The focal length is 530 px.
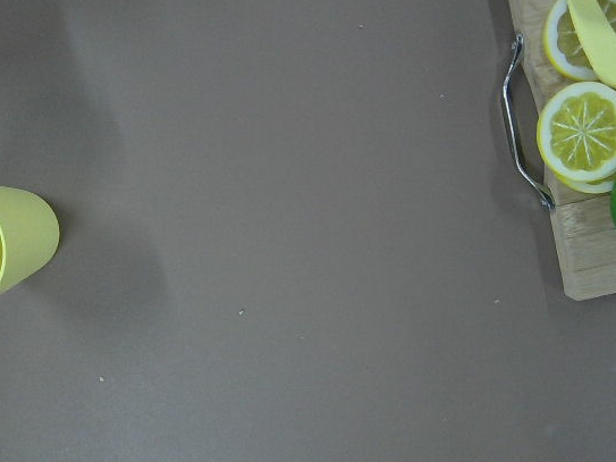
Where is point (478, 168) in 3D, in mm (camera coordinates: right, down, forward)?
(113, -42, 350)

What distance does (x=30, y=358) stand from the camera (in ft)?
1.212

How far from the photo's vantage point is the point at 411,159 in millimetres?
350

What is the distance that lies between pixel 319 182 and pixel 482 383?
17.9cm

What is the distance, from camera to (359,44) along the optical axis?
13.49 inches

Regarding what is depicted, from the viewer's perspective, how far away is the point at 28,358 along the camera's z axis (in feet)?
1.212

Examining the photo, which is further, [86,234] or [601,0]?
[86,234]

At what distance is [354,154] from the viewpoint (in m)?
0.350

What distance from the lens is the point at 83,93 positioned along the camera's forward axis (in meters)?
0.349

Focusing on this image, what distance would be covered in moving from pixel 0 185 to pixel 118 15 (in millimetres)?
139

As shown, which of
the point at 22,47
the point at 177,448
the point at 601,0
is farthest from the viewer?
the point at 177,448

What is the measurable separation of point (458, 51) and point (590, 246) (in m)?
0.152

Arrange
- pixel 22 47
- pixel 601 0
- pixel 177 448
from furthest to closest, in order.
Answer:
1. pixel 177 448
2. pixel 22 47
3. pixel 601 0

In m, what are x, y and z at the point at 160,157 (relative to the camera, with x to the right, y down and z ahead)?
(-0.098, -0.049, 0.352)

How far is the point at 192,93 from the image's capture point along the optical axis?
1.140 feet

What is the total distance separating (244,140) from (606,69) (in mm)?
229

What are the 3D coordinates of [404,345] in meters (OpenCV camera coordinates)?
(0.066, 0.079, 0.364)

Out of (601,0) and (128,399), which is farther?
(128,399)

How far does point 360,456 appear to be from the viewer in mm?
374

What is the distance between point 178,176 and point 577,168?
0.252 m

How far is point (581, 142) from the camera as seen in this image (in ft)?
1.034

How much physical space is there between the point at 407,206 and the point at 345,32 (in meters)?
0.121
